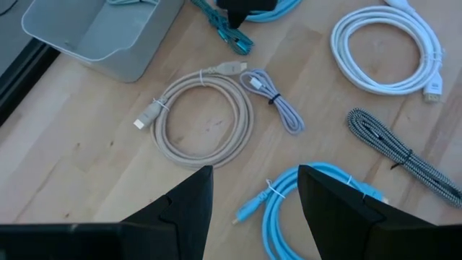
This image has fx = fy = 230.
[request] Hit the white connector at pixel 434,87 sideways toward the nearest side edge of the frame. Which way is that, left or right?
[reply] right
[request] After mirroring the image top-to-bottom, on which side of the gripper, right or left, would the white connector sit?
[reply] right
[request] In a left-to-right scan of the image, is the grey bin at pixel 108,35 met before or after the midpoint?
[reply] before
